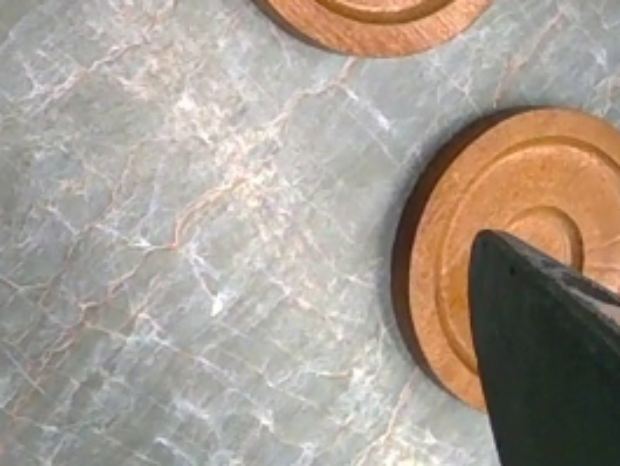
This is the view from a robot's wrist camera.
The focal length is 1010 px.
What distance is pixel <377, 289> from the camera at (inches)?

That's 13.8 inches.

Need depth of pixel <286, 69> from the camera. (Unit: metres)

Maybe 0.318 metres.

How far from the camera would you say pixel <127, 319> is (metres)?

The depth is 0.310 metres.

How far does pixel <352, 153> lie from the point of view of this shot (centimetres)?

33.5 centimetres from the camera.

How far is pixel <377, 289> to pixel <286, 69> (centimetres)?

I'd say 8.2 centimetres.

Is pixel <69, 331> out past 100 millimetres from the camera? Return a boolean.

true

